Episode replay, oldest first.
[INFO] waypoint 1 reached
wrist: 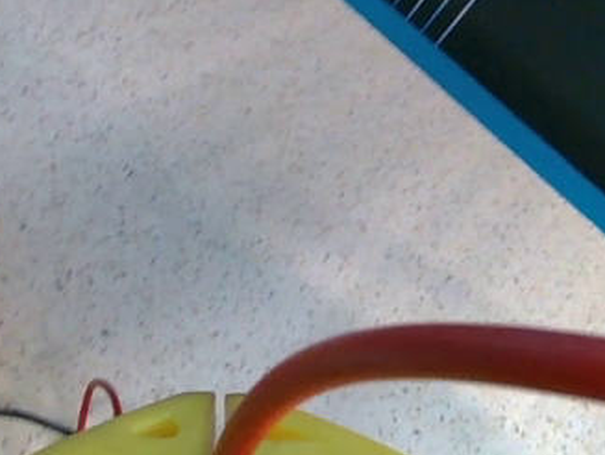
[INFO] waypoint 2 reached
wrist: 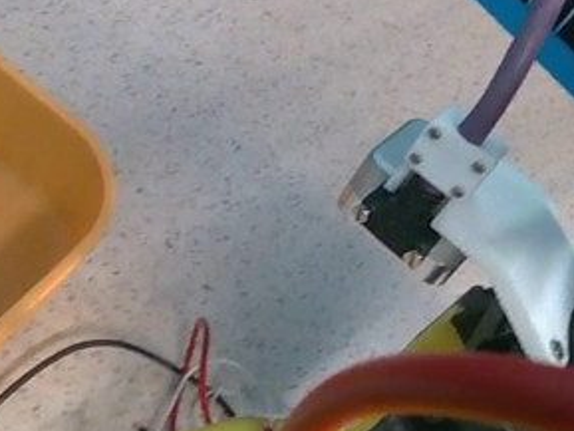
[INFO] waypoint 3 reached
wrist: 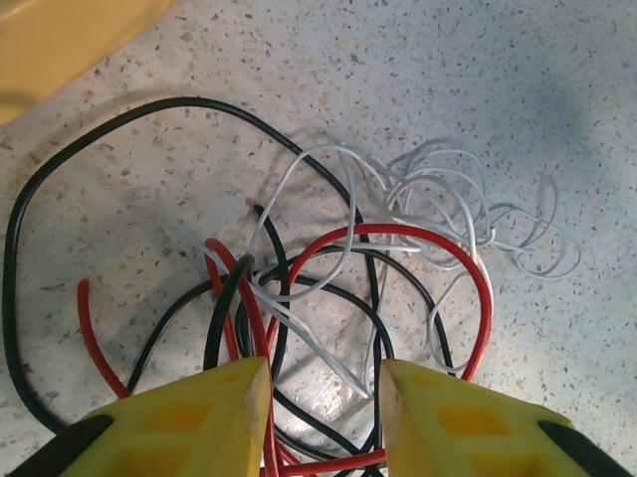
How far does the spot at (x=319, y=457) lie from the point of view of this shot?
about 15.3 centimetres
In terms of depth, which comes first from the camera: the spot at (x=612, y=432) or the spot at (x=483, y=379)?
the spot at (x=483, y=379)
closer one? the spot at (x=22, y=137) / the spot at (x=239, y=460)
the spot at (x=239, y=460)
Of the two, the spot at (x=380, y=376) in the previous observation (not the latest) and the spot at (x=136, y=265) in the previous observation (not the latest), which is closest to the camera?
the spot at (x=380, y=376) in the previous observation (not the latest)
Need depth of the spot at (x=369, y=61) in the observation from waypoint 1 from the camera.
about 58.6 centimetres
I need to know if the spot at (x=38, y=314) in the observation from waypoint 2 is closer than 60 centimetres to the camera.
yes
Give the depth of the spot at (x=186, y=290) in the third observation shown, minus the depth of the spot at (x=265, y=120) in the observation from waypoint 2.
-35.6 centimetres
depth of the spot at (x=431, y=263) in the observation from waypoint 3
about 17.8 centimetres
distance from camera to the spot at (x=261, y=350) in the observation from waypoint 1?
about 37.0 centimetres
